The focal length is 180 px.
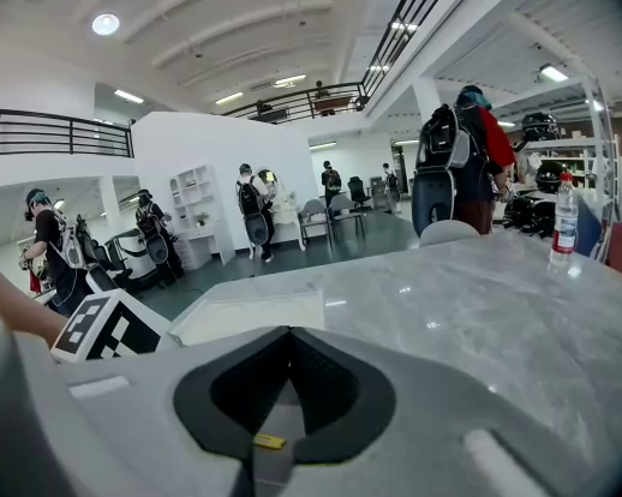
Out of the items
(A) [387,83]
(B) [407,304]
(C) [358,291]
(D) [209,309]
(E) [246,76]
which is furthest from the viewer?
(E) [246,76]

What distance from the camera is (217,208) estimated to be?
313.4 centimetres

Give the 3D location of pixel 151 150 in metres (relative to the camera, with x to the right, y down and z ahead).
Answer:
(-3.202, -1.987, 2.585)

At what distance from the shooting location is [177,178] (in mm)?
2811

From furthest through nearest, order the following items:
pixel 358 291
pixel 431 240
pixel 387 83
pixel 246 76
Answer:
pixel 246 76
pixel 387 83
pixel 431 240
pixel 358 291

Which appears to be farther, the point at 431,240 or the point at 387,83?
the point at 387,83

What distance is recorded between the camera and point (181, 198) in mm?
2944

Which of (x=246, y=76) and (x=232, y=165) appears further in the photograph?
(x=246, y=76)

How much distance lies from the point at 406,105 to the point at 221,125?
3.545 m

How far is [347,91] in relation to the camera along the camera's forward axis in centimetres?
366.1

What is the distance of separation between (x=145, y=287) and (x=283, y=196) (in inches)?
117.16

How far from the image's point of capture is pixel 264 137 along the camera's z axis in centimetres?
281.9

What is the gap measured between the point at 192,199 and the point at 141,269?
1.632 meters

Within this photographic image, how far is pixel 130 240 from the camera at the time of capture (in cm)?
222.8

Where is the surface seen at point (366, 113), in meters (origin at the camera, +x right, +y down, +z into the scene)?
(1.388, -3.165, 3.619)

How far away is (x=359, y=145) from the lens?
415.8cm

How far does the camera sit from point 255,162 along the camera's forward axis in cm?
295.3

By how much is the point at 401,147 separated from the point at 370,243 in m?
3.155

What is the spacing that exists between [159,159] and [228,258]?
253.2cm

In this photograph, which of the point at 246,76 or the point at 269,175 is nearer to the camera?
the point at 269,175

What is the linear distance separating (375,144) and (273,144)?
2.793 meters

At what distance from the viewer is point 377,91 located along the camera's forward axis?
284.1 centimetres

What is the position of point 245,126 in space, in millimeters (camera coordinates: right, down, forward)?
(-1137, -2187, 2722)
